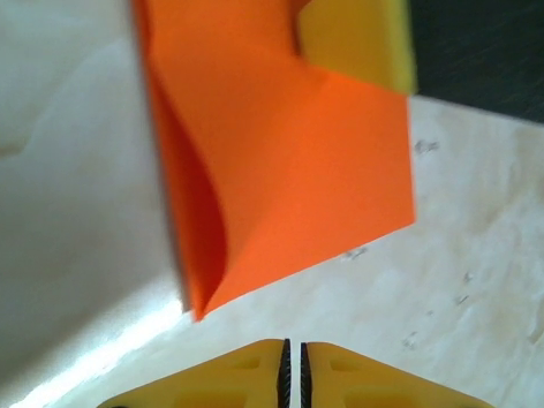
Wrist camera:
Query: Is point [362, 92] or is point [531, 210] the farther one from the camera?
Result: point [531, 210]
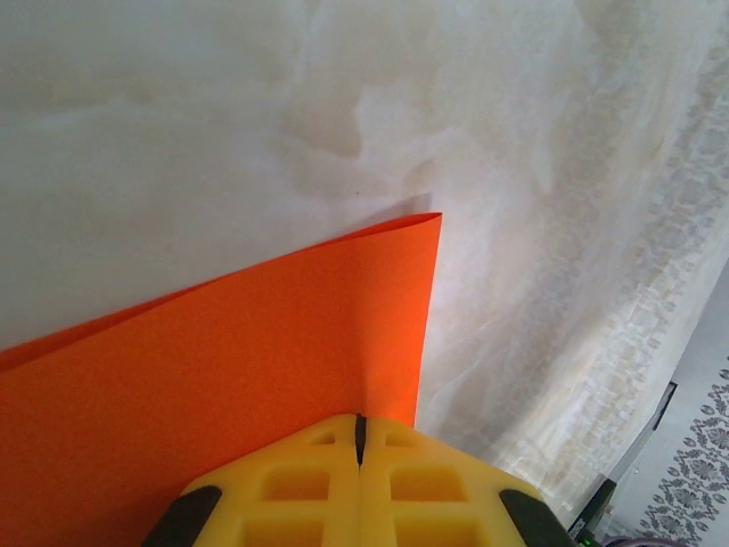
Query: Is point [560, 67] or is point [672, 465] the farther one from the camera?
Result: point [672, 465]
